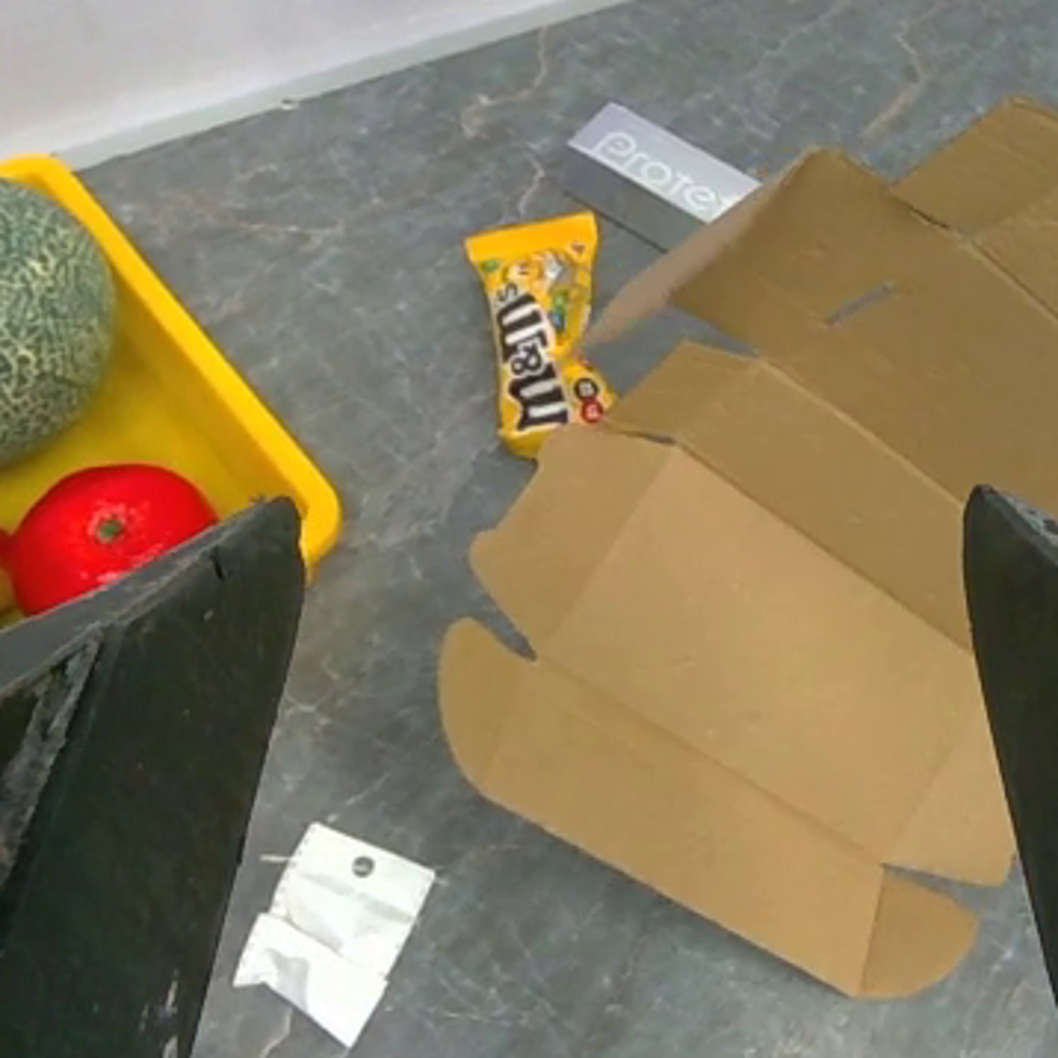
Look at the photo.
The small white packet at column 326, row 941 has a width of 4.9 centimetres.
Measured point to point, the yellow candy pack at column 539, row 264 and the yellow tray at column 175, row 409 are 18.1 centimetres apart.
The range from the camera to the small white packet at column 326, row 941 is 41.3 centimetres.
